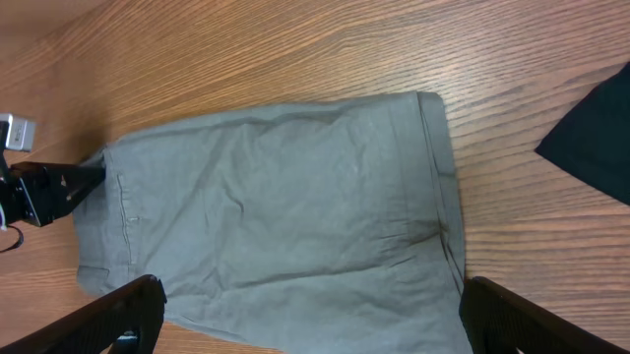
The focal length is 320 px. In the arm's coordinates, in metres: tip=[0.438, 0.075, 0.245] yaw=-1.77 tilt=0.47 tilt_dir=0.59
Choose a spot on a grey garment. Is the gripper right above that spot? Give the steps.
Grey garment: at (281, 205)
Going straight down, the gripper lands at: (395, 186)
Offset right in the image ≈ -0.130 m
Offset up in the image ≈ -0.029 m
Image right, in the arm's axes = (cos(yaw), sin(yaw)) = (cos(-1.77), sin(-1.77)) = (-0.198, -0.980)
Image up, in the arm's axes = (-sin(yaw), cos(yaw)) = (0.980, -0.198)
Move = offset right * image right + offset up * image up = -0.130 * (-0.198, -0.980) + (-0.029) * (0.980, -0.198) = (-0.003, 0.133) m
New position = tip + move = (0.438, 0.075) + (-0.003, 0.133) = (0.435, 0.208) m
Length of the move = sqrt((-0.003)^2 + 0.133^2) = 0.133 m
Lined up (within 0.02 m)? 0.133 >= 0.02, so no
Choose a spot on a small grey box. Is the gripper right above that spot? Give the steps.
Small grey box: at (21, 136)
Going straight down, the gripper lands at: (395, 186)
Offset right in the image ≈ -0.407 m
Offset up in the image ≈ 0.050 m
Image right, in the arm's axes = (cos(yaw), sin(yaw)) = (cos(-1.77), sin(-1.77)) = (-0.198, -0.980)
Image up, in the arm's axes = (-sin(yaw), cos(yaw)) = (0.980, -0.198)
Move = offset right * image right + offset up * image up = -0.407 * (-0.198, -0.980) + 0.050 * (0.980, -0.198) = (0.130, 0.389) m
New position = tip + move = (0.438, 0.075) + (0.130, 0.389) = (0.568, 0.464) m
Length of the move = sqrt(0.130^2 + 0.389^2) = 0.410 m
Lined up (within 0.02 m)? 0.410 >= 0.02, so no
